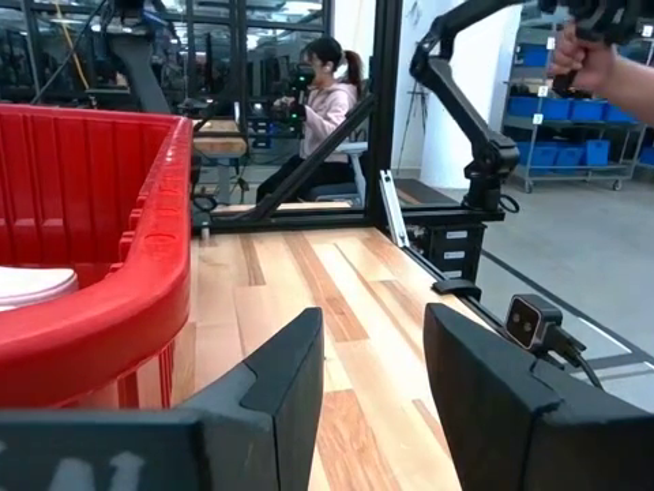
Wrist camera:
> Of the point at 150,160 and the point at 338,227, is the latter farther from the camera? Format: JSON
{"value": true}
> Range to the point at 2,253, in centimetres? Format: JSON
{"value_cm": 58.1}
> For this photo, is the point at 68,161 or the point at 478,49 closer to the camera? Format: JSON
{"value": "point at 68,161"}
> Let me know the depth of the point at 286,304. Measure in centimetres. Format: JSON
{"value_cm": 54.7}
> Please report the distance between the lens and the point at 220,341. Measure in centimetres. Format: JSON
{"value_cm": 46.3}
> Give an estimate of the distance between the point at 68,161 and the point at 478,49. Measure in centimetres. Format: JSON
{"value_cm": 445.6}
